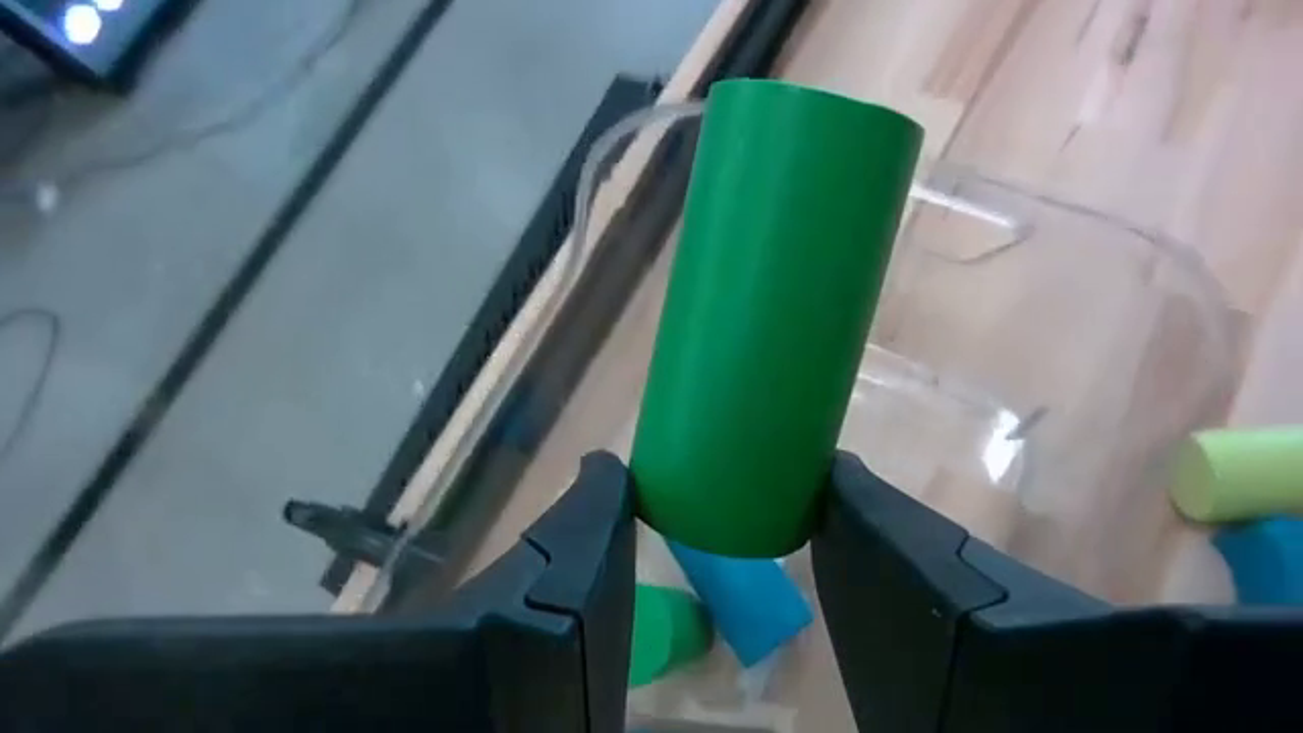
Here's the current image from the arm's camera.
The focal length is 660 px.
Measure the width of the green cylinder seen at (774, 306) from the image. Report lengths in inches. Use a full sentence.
The green cylinder seen at (774, 306) is roughly 1.1 inches across.
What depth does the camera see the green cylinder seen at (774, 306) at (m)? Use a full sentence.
The estimated depth of the green cylinder seen at (774, 306) from the camera is 0.083 meters.
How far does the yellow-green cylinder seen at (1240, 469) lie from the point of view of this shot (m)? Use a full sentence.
From the lens, the yellow-green cylinder seen at (1240, 469) is about 0.198 meters away.
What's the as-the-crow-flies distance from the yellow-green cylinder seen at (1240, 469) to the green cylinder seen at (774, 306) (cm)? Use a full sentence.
The real-world distance between the yellow-green cylinder seen at (1240, 469) and the green cylinder seen at (774, 306) is approximately 20.3 centimeters.
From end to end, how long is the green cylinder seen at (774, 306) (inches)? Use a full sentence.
The longest side of the green cylinder seen at (774, 306) is approximately 2.4 inches.
